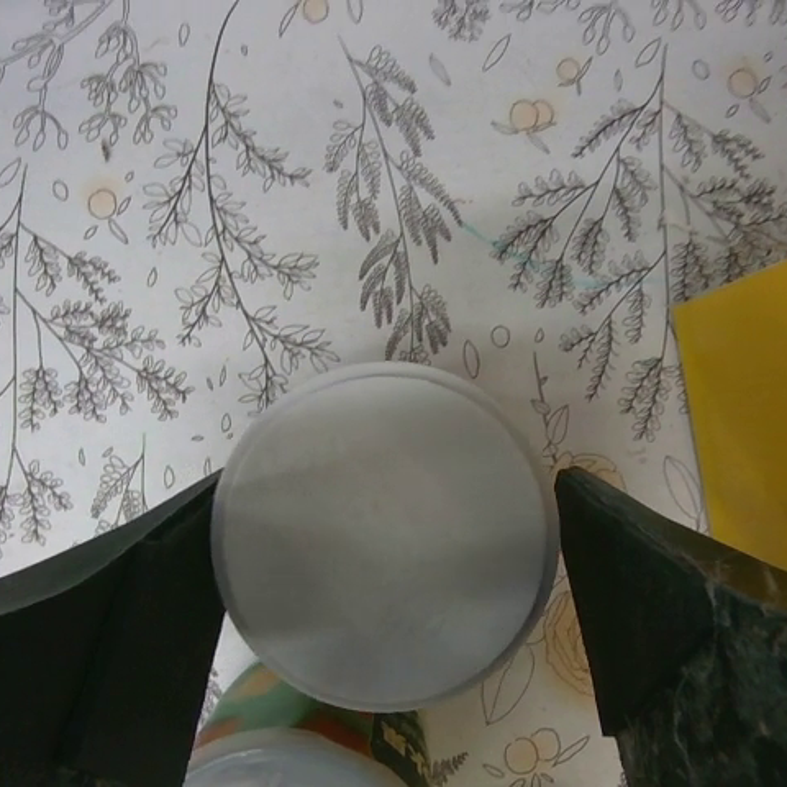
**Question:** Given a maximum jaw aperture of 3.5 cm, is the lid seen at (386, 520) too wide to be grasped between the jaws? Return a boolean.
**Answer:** True

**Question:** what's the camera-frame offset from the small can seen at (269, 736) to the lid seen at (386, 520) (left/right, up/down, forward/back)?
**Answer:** Right 2.3 cm; up 4.5 cm; back 1.0 cm

